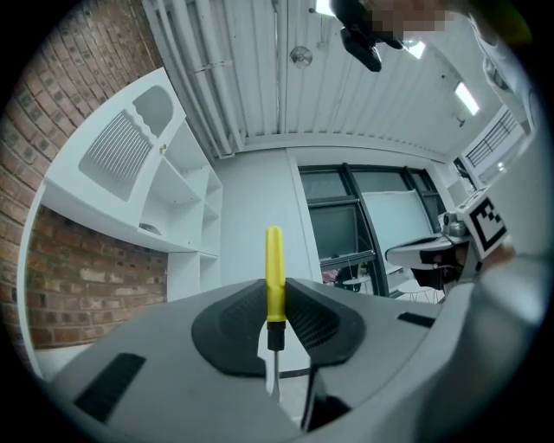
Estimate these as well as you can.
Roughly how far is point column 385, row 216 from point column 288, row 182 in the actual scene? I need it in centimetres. It's about 161.4 cm.
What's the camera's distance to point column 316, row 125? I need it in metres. Somewhere near 1.574 m.
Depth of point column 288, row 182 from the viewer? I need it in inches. Roughly 59.2 in.
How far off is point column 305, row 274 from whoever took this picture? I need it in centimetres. About 112.0 cm from the camera.
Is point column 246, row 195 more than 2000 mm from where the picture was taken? no
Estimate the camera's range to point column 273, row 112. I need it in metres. Approximately 1.382 m.
